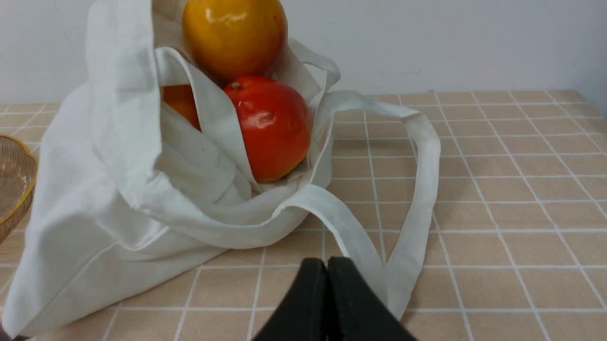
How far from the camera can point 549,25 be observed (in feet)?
1.713

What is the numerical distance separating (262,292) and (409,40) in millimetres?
384

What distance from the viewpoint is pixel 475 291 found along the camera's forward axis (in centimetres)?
9.7

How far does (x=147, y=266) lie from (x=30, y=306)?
7.3cm

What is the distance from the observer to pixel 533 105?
0.541 metres

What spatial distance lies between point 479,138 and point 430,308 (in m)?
0.249

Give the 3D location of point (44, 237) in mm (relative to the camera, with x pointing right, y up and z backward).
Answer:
(-143, -34, -237)

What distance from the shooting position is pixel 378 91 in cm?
59.2

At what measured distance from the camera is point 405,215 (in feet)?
1.234

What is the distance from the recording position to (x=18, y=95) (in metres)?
0.582

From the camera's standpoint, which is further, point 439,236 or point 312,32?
point 312,32

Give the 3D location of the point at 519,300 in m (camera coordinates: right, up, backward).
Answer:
(0.047, -0.028, -0.095)

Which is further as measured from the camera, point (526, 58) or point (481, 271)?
point (526, 58)

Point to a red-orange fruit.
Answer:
[270, 125]

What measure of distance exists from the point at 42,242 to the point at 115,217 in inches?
1.54

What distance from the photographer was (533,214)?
0.369 m

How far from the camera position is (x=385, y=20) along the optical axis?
529mm

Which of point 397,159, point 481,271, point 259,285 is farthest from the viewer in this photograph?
point 397,159
